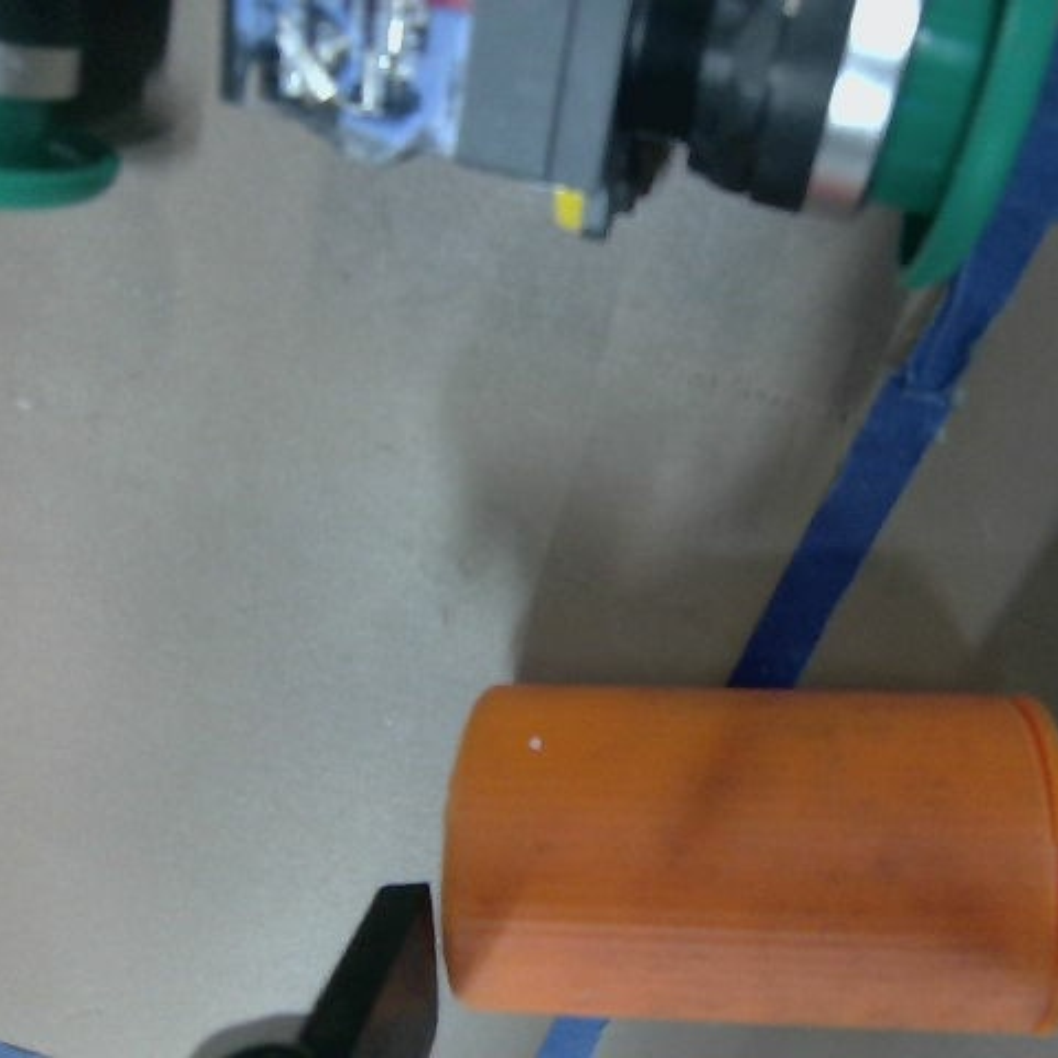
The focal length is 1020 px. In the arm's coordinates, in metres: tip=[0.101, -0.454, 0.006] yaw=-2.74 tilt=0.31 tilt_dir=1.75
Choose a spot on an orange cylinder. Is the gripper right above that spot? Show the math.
Orange cylinder: pixel (763, 858)
Going straight down, the gripper lands at: (737, 899)
Gap right in the image ≈ 0.004 m
Gap up in the image ≈ 0.029 m
Image right, in the arm's axes = (cos(yaw), sin(yaw)) = (cos(-2.74), sin(-2.74)) = (-0.920, -0.391)
Image up, in the arm's axes = (-sin(yaw), cos(yaw)) = (0.391, -0.920)
Move = gap right × image right + gap up × image up = 0.004 × (-0.920, -0.391) + 0.029 × (0.391, -0.920) = (0.008, -0.028) m
Target = tip + move = (0.101, -0.454) + (0.008, -0.028) = (0.109, -0.482) m
Distance to move = √(0.008² + (-0.028)²) = 0.029 m
Lined up (within 0.02 m)? 0.029 ≥ 0.02, so no
